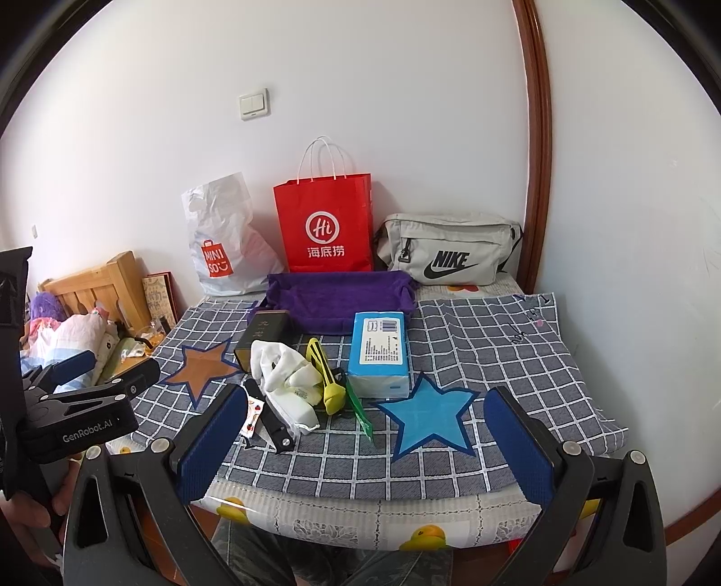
Give me the depth of the spot at 422,183. Answer: About 709 mm
How long would a straight line from the spot at 415,188 to the spot at 184,276 be? Answer: About 873 mm
I'd like to know which is nearer the camera: the spot at 184,276 or the spot at 462,362. Answer: The spot at 462,362
camera to the spot at 219,174 distance pls Answer: About 695 mm
Of the spot at 333,413 and the spot at 587,351, which has the smaller depth? Answer: The spot at 333,413
